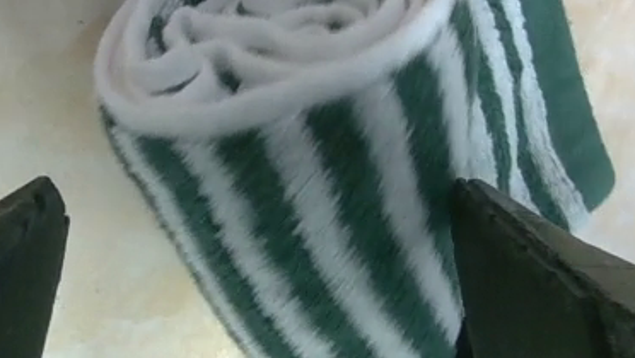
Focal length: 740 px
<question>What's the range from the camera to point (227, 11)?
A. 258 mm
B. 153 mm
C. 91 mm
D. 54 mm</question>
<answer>B. 153 mm</answer>
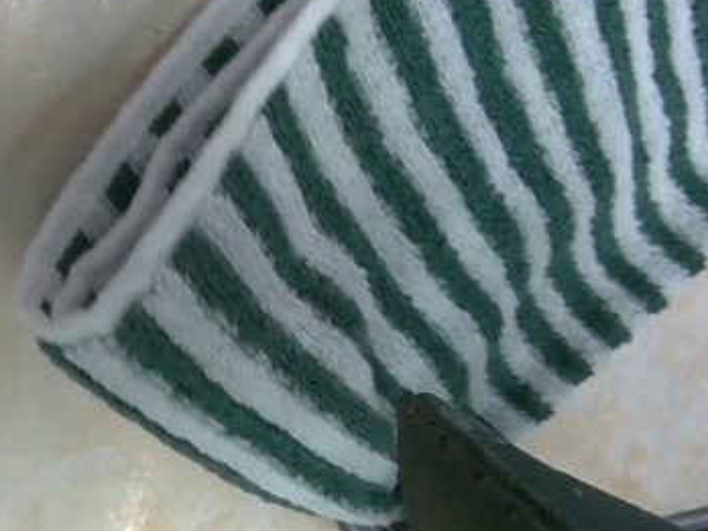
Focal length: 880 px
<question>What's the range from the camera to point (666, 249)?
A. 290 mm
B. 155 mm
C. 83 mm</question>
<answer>A. 290 mm</answer>
